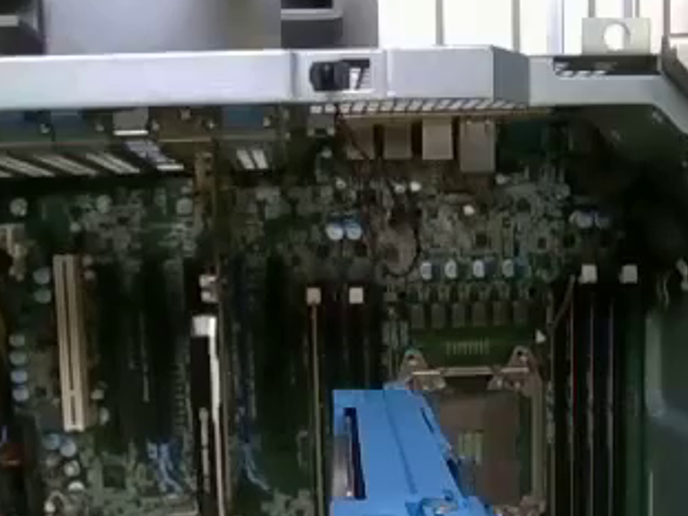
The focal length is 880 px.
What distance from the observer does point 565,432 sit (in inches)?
17.22

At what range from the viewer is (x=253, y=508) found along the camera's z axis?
431 millimetres

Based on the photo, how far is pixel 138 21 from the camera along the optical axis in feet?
1.479

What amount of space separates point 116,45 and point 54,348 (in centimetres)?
15.4

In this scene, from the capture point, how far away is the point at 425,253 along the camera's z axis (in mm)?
435

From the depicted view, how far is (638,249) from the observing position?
435 millimetres

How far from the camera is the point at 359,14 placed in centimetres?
45.7

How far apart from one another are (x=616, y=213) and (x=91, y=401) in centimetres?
27.5

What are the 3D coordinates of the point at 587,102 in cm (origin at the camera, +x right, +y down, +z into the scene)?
(8.4, -5.3, 31.0)

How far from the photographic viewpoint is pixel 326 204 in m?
0.434

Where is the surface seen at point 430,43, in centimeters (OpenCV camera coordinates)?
(4.4, -10.8, 46.3)

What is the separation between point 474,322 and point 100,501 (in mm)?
208

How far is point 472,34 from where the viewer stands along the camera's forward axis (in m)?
0.464

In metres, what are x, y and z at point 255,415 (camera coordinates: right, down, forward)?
(-0.044, 0.079, 0.431)

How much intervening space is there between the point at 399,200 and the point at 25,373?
201 millimetres

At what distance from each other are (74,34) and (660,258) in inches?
12.11

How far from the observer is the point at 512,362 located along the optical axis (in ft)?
1.429

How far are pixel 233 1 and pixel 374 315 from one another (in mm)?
172
